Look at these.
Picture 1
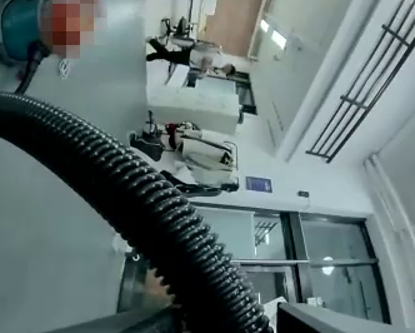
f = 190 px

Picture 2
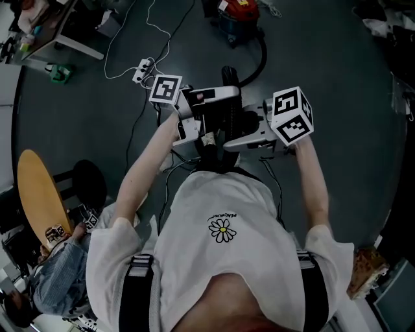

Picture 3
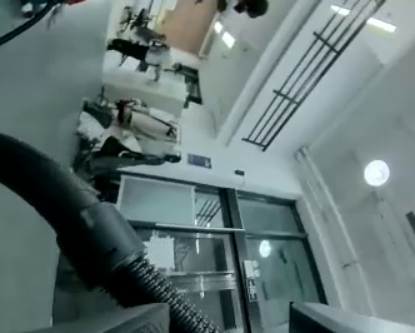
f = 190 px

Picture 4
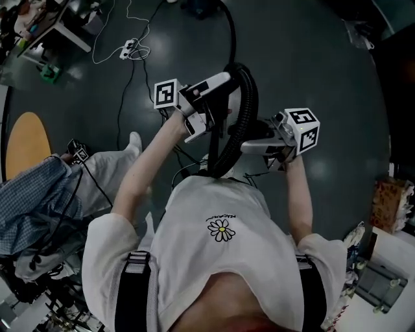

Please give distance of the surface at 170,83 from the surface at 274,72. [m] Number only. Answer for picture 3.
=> 2.30
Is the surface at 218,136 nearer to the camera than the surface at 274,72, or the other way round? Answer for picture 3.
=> surface at 274,72
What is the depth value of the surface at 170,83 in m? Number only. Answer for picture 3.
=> 4.33
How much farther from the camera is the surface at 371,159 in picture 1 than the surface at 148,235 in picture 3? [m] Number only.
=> 0.85
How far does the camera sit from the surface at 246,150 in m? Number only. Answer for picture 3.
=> 4.41
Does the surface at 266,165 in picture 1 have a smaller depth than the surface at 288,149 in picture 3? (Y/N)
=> Y.
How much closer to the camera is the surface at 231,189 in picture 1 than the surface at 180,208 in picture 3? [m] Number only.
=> 0.45
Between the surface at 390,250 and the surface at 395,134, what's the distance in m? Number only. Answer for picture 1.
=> 2.43
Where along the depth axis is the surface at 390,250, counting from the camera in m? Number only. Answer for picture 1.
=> 2.32
